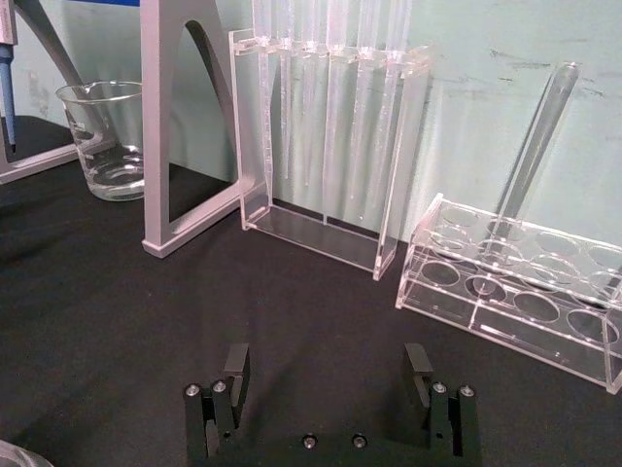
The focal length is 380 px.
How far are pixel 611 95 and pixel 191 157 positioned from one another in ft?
1.463

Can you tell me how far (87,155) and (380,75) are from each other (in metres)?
0.322

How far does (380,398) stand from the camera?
0.247 metres

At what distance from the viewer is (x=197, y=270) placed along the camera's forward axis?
0.345m

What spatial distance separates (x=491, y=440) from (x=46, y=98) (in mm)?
784

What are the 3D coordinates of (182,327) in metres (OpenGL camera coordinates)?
(-0.096, -0.071, -0.290)

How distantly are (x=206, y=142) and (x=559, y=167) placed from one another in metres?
0.384

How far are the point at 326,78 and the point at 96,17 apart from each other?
0.355 metres

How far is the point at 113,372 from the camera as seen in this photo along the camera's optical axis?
10.07 inches

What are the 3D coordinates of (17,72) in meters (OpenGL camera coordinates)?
(-0.504, 0.279, -0.655)

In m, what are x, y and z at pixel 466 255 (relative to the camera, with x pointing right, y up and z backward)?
(0.142, -0.019, -0.343)

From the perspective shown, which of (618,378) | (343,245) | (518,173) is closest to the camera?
(618,378)

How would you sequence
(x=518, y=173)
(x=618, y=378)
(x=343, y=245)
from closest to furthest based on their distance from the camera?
(x=618, y=378) → (x=518, y=173) → (x=343, y=245)

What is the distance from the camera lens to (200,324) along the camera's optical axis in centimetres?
29.3

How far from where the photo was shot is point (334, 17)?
27.3cm

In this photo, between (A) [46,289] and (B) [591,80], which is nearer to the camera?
(B) [591,80]

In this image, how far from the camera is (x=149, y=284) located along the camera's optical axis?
0.328m

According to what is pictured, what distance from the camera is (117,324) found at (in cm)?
29.0

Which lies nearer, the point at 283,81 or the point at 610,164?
the point at 610,164

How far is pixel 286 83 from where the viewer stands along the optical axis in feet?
1.191

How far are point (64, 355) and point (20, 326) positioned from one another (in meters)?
0.052

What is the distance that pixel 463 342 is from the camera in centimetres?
28.6
